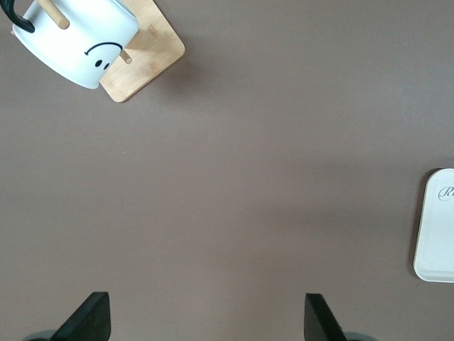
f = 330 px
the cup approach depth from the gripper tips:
7 in.
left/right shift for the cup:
5 in to the left.
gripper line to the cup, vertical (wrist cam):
7 in up.
